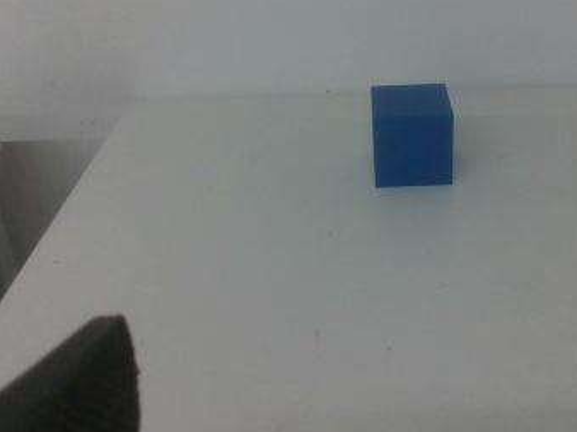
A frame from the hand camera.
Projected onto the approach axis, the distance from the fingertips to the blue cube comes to 37.3 centimetres.
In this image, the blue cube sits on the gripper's right.
